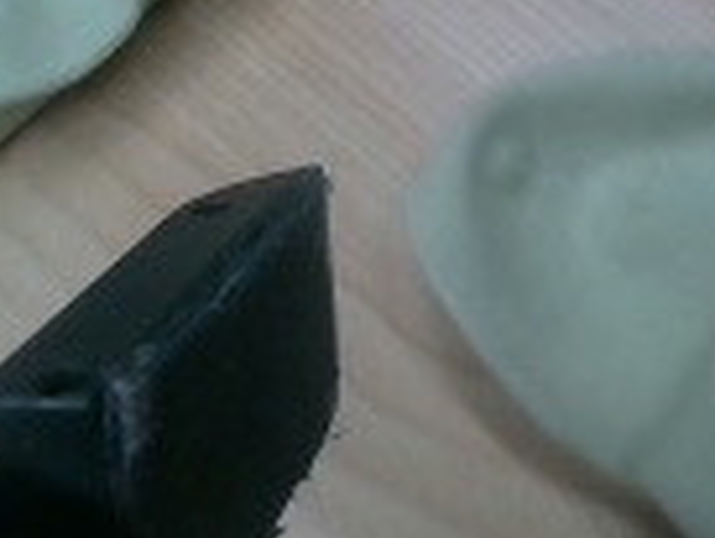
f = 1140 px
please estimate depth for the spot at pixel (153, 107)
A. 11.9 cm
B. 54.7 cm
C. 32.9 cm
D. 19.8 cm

D

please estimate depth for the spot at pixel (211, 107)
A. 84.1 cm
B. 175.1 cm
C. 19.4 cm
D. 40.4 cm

C

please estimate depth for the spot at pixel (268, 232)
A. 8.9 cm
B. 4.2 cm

A

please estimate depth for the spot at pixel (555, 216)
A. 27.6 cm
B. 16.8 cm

B

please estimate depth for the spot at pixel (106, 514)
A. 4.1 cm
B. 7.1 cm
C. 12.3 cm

B

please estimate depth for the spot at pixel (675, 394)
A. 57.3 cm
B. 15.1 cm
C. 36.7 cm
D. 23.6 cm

B

